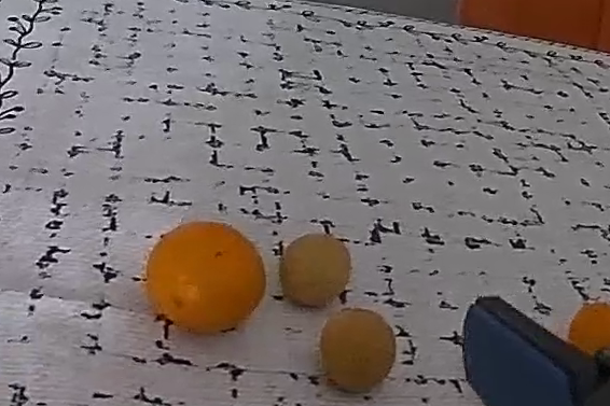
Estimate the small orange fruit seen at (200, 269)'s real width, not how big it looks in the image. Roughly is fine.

I'd estimate 4 centimetres.

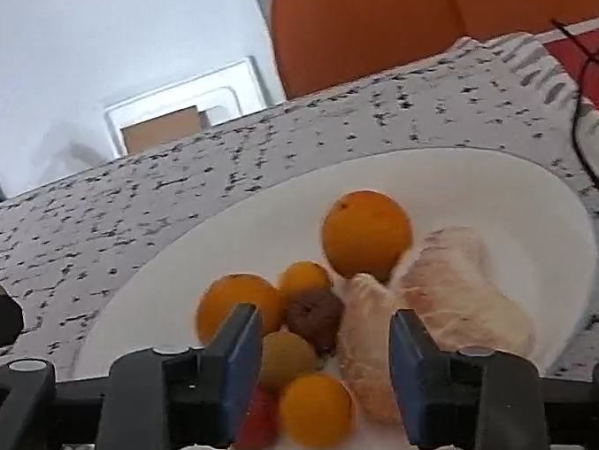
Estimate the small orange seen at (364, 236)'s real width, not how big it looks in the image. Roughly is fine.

I'd estimate 4 centimetres.

